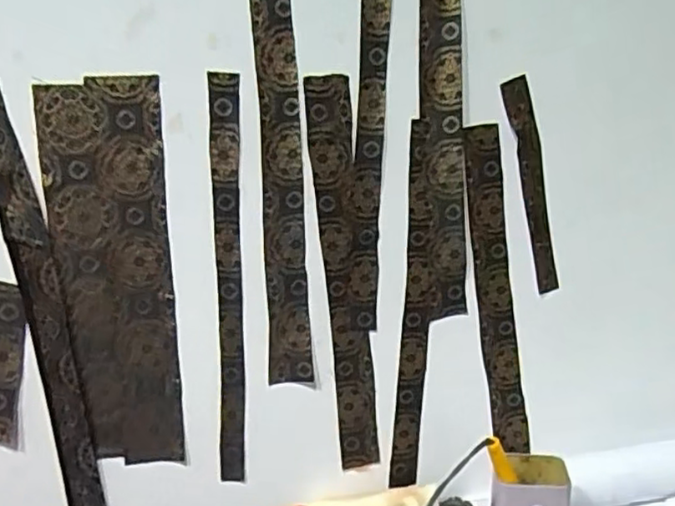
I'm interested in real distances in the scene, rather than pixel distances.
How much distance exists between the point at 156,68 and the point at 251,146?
119 millimetres

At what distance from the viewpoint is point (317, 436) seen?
2.477 ft

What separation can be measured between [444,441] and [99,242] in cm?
45.6

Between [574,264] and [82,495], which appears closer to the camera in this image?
[82,495]

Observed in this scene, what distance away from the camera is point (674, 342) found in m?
0.85

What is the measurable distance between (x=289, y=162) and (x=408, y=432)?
0.35 meters

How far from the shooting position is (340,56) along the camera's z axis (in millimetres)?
962

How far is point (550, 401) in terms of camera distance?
2.730ft

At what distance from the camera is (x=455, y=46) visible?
68.5cm

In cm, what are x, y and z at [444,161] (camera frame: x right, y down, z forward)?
(11.7, -10.0, 72.3)

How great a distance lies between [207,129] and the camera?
2.175 ft

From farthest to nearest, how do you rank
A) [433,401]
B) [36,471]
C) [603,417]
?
[603,417]
[433,401]
[36,471]

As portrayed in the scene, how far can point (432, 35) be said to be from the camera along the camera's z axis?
26.94 inches

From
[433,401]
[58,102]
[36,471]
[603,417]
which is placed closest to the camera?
[58,102]

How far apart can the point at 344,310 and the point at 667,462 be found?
1.424 ft

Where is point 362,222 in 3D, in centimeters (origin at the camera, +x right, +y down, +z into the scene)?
(2.8, -3.3, 72.1)

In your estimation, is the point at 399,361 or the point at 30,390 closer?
the point at 30,390

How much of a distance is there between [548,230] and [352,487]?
14.96 inches

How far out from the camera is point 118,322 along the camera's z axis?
2.239 feet

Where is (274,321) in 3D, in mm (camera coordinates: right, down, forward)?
(-70, 75, 730)

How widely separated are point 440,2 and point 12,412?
612 mm

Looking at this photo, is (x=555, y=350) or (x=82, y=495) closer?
(x=82, y=495)

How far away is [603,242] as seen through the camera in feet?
2.60
